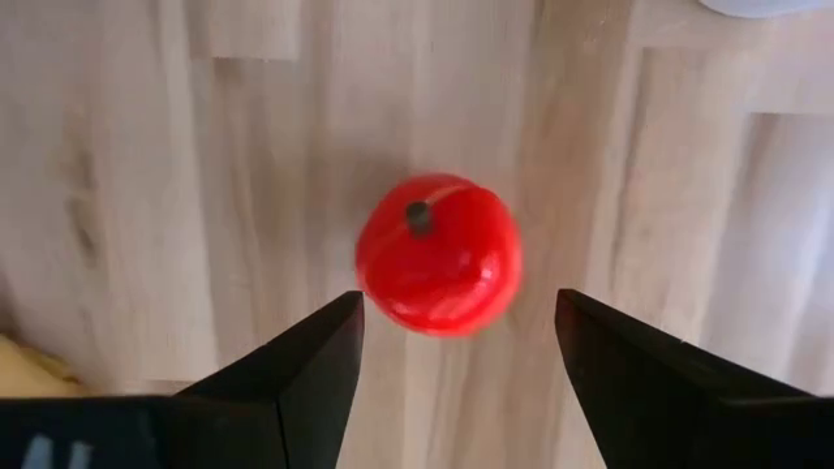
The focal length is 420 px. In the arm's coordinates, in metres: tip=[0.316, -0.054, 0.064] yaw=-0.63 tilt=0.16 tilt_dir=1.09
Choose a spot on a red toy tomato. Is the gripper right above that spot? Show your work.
Red toy tomato: at (438, 246)
Going straight down, the gripper lands at: (460, 282)
Offset right in the picture ~ -0.007 m
Offset up in the picture ~ 0.011 m
Picture right, in the arm's axes = (cos(yaw), sin(yaw)) = (cos(-0.63), sin(-0.63)) = (0.808, -0.589)
Picture up, in the arm's axes = (-sin(yaw), cos(yaw)) = (0.589, 0.808)
Move = offset right * picture right + offset up * picture up = -0.007 * (0.808, -0.589) + 0.011 * (0.589, 0.808) = (0.001, 0.013) m
Goal = tip + move = (0.316, -0.054) + (0.001, 0.013) = (0.317, -0.041) m
Distance to move = sqrt(0.001**2 + 0.013**2) = 0.013 m
Lined up (within 0.02 m)? 0.013 < 0.02, so yes
